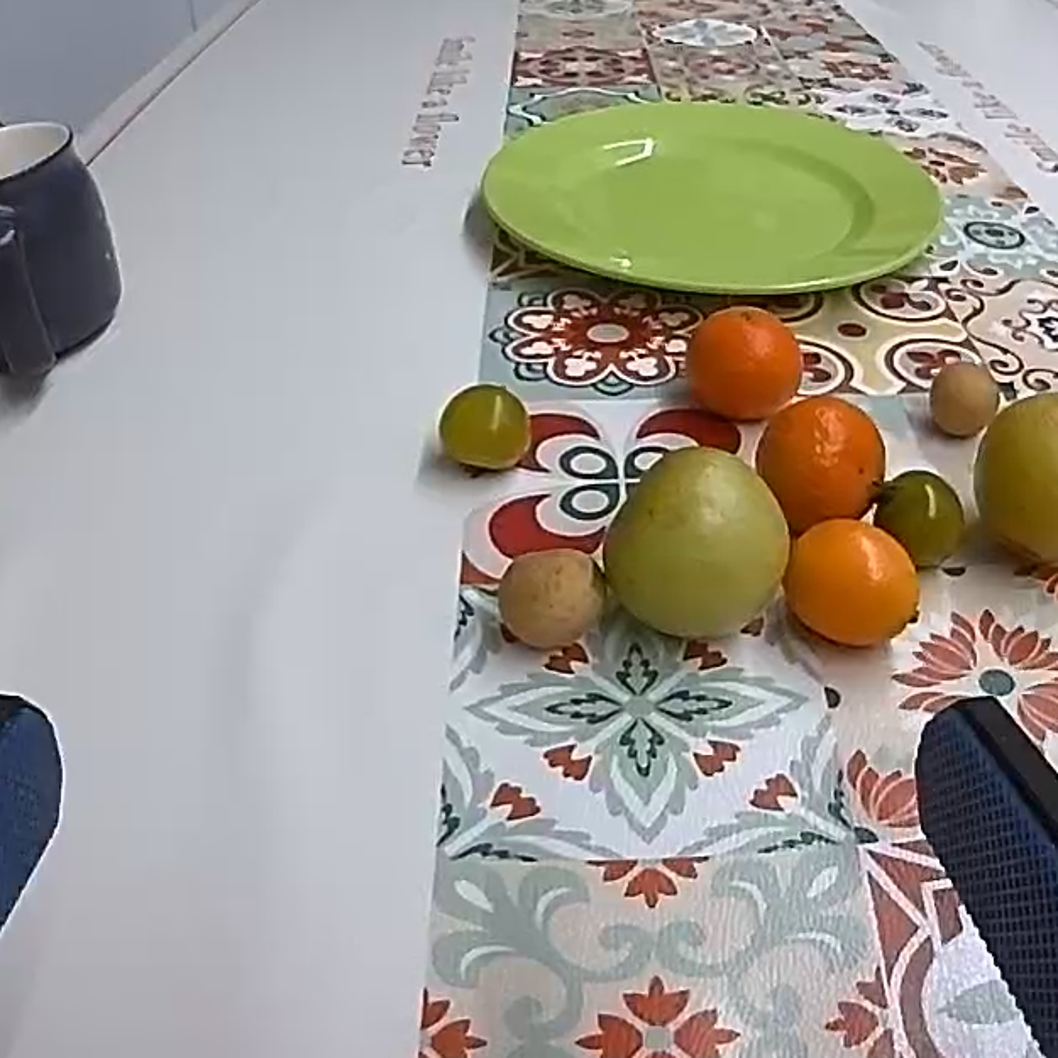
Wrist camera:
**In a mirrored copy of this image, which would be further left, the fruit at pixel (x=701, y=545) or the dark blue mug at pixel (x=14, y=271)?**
the fruit

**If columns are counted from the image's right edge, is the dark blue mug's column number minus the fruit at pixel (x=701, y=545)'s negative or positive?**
positive

